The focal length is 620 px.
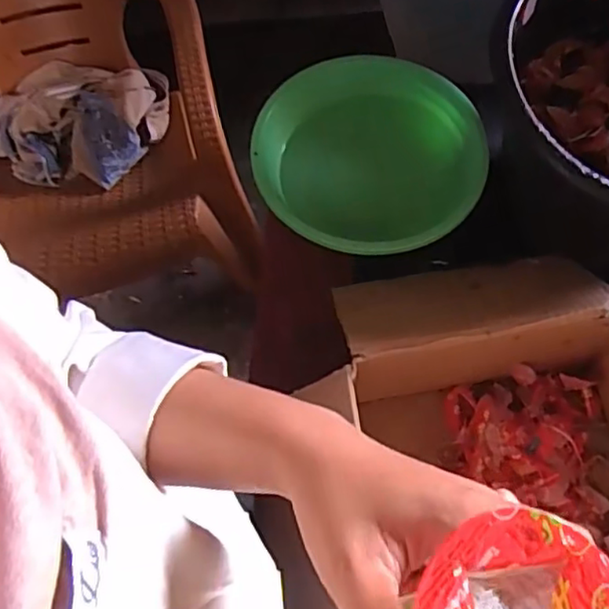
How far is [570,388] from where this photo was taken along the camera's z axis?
555 mm

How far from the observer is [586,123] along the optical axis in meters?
0.519

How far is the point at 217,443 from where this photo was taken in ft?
0.966

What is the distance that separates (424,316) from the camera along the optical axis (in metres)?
0.504

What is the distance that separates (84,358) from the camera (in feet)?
1.100

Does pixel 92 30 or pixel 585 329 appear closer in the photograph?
pixel 585 329

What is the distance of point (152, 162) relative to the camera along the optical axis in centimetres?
117.7

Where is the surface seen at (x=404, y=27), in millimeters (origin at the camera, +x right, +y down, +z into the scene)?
(127, -353, 732)

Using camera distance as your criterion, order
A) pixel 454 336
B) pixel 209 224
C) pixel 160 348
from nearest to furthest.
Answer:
pixel 160 348, pixel 454 336, pixel 209 224

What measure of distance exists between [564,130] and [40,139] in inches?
37.83

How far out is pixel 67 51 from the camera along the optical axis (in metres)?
1.207

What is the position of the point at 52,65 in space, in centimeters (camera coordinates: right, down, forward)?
(-48.5, -47.1, 121.7)

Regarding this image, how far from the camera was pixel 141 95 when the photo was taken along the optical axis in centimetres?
112.8

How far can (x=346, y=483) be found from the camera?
0.816ft

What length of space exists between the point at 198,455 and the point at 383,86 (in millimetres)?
471

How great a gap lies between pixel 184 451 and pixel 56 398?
0.239ft

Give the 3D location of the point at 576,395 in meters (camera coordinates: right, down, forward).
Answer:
(0.251, 0.081, 0.558)

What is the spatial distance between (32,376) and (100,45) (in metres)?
1.131

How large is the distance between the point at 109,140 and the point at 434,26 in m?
0.665

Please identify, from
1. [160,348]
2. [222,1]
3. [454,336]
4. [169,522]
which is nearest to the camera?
[169,522]

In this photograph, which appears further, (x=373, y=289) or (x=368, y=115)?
(x=368, y=115)

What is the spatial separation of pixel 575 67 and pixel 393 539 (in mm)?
491

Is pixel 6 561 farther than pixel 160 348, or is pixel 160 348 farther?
pixel 160 348
